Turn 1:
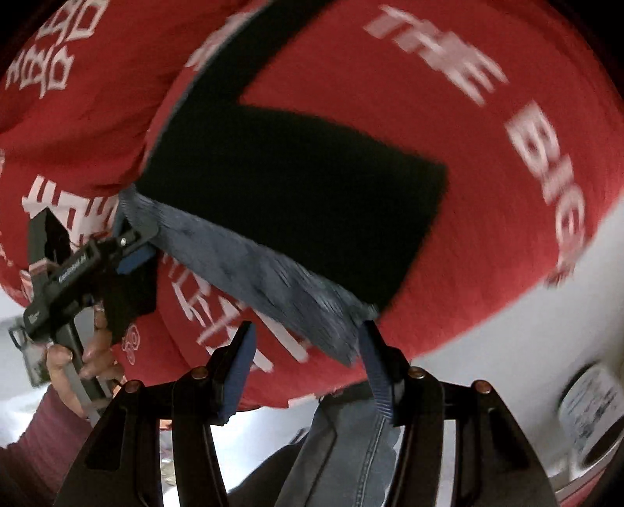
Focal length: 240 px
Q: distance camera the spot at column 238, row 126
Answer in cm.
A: 17.0 centimetres
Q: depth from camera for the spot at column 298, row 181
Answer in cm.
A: 14.9 centimetres
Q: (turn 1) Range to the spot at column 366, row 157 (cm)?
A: 12.8 centimetres
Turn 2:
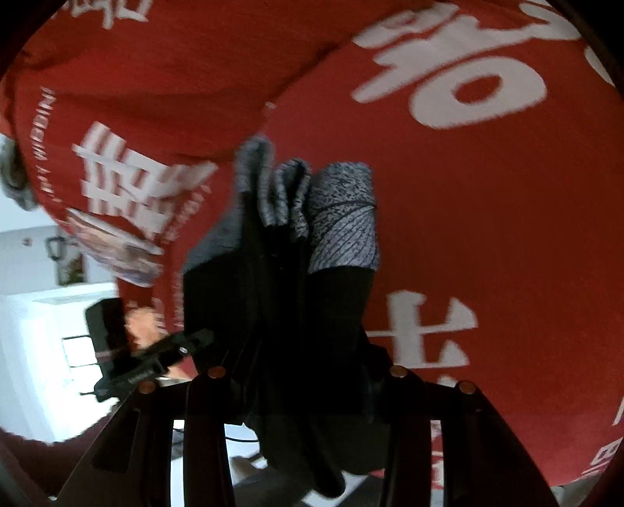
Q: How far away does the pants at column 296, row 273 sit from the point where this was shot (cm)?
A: 10.9 centimetres
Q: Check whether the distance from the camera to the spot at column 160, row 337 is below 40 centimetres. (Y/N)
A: N
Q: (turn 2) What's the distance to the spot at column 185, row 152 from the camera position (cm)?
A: 33.8 centimetres
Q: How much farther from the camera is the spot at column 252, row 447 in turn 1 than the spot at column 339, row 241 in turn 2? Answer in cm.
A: 93.6 centimetres
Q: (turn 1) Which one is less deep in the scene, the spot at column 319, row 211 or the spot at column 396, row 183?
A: the spot at column 396, row 183
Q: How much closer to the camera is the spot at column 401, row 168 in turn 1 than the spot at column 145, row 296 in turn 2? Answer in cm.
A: 72.7 centimetres
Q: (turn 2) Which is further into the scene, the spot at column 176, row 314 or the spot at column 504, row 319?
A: the spot at column 176, row 314
